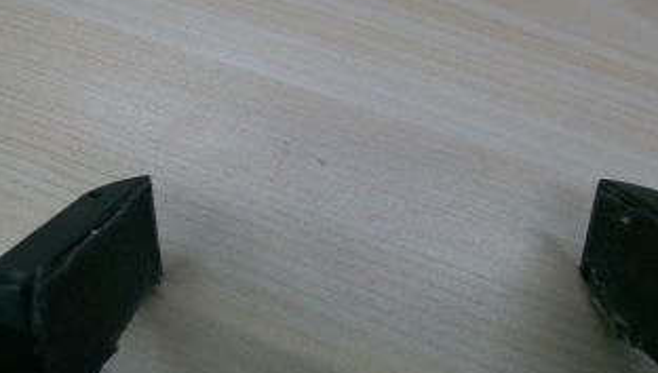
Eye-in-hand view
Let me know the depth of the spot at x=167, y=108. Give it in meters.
Roughly 0.120 m from the viewpoint.
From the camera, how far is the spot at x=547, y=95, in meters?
Estimated at 0.122 m.
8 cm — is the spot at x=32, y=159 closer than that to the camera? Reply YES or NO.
NO
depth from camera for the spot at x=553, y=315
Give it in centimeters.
I'd estimate 9.8 cm.
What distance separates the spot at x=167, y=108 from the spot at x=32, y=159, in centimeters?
Straight line: 3.5 cm.
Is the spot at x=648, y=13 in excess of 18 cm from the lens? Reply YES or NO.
NO
